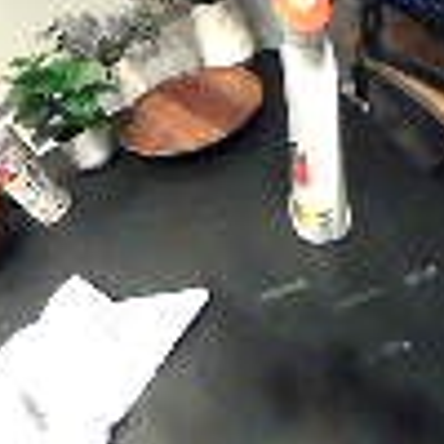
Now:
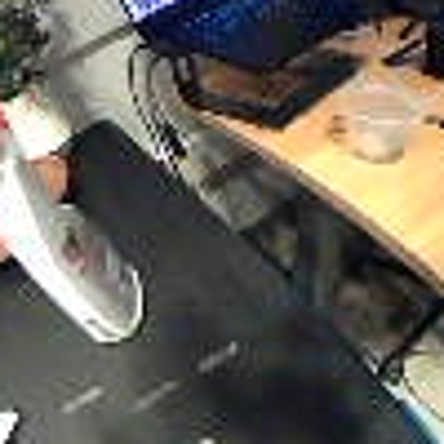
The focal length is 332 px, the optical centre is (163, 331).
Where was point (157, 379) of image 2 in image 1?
[363, 283]
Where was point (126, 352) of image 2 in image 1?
[332, 254]
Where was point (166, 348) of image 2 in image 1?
[374, 257]
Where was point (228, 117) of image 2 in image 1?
[411, 76]
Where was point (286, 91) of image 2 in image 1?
out of view
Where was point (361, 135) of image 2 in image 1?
out of view
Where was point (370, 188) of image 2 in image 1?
out of view
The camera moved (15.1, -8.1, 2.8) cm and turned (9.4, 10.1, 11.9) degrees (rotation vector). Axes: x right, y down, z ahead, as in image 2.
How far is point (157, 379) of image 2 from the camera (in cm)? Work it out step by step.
Same point in image 1: (363, 283)
Lens distortion: too large to triangulate
Depth by eye ≈ 33.7 cm
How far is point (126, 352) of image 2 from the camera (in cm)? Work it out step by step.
Same point in image 1: (332, 254)
Lens distortion: too large to triangulate
Depth by eye ≈ 36.5 cm
